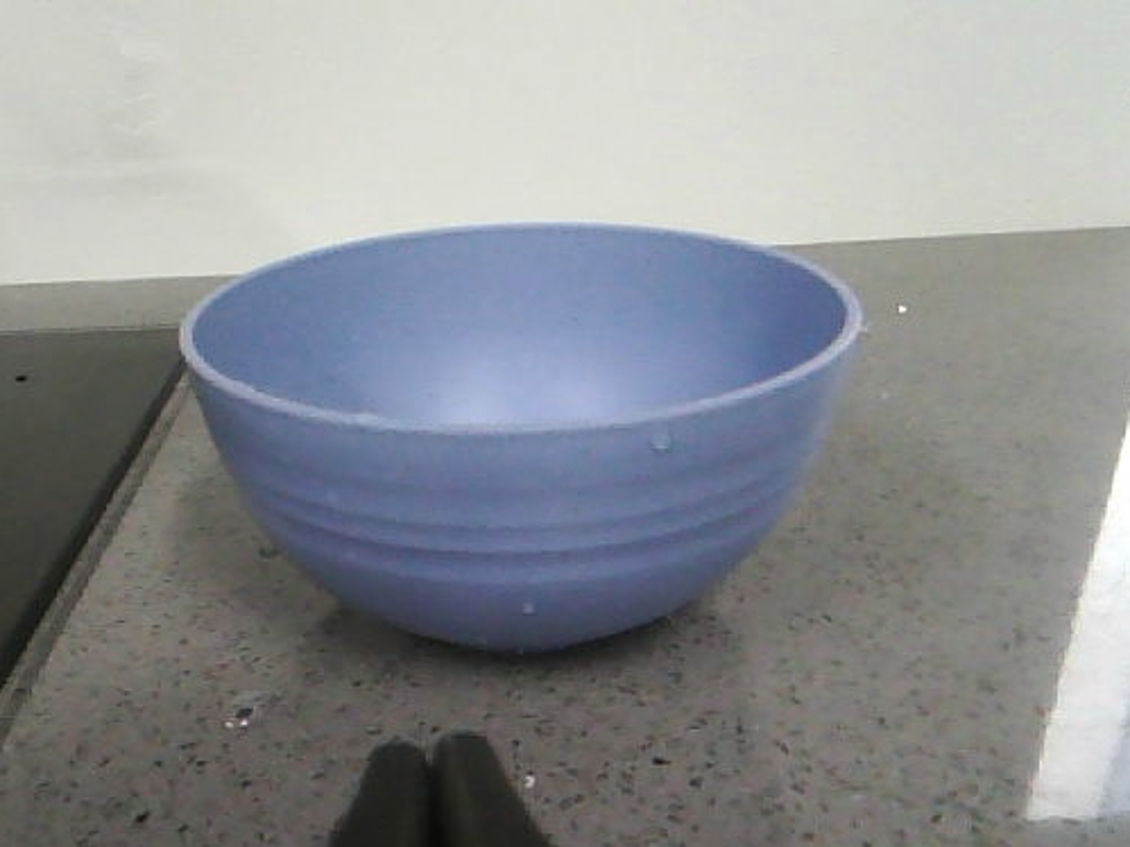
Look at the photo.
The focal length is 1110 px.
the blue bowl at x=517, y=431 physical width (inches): 5
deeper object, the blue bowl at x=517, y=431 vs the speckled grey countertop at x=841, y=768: speckled grey countertop
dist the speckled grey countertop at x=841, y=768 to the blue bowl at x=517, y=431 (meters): 0.10
